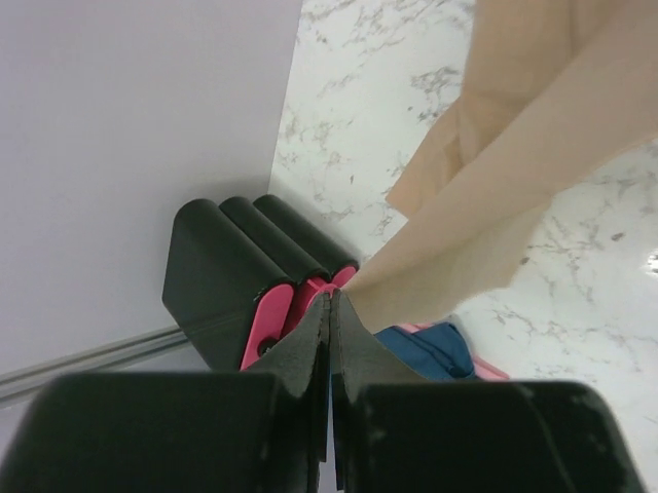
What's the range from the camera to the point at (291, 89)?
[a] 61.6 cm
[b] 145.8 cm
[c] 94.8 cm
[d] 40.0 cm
[a]
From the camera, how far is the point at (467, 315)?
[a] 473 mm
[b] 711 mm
[a]
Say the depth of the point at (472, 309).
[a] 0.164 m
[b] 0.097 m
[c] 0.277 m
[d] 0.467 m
[d]
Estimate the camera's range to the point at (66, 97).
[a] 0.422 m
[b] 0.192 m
[a]
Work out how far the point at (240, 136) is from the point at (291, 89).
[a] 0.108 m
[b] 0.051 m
[a]
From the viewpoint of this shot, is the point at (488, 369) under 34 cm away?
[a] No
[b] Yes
[a]
